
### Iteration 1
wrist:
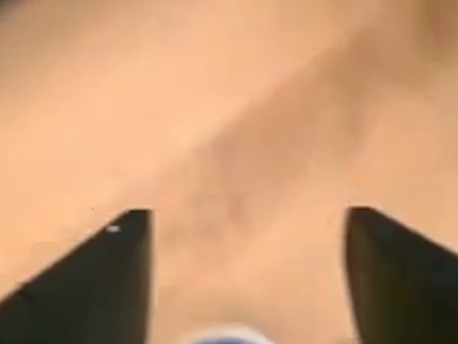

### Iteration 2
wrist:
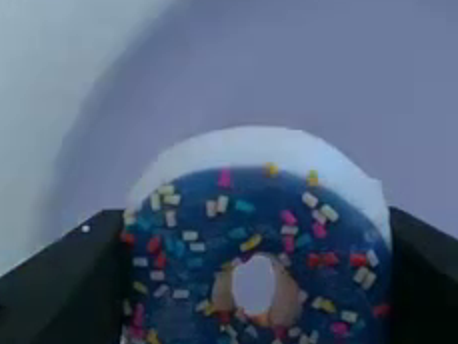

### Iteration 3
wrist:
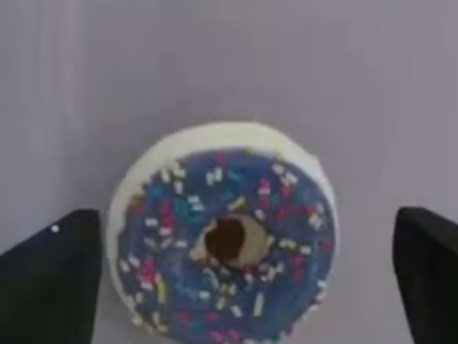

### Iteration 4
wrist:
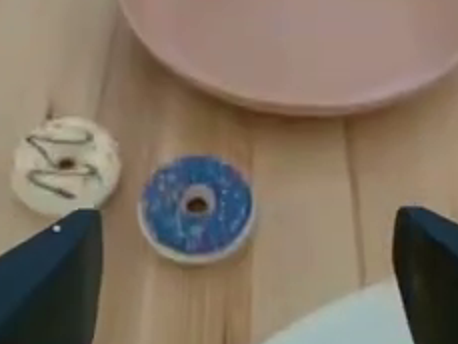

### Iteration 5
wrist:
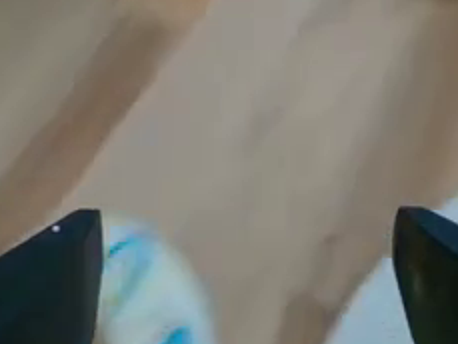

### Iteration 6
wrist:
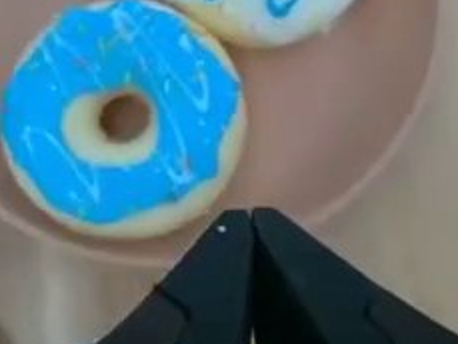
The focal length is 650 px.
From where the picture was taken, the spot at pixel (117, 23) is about 207 mm away.
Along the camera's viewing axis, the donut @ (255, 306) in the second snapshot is 96 mm out.
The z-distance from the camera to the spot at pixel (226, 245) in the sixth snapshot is 90 mm.
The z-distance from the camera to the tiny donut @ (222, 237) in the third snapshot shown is 131 mm.
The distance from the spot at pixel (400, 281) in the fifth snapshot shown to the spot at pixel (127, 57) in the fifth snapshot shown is 200 mm.
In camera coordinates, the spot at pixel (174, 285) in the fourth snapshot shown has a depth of 265 mm.
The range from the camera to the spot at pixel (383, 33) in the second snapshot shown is 180 mm.
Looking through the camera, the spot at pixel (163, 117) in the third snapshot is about 133 mm away.
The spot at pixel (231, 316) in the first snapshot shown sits 226 mm from the camera.
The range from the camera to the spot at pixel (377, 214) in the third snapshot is 151 mm.
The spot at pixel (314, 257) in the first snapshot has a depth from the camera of 229 mm.
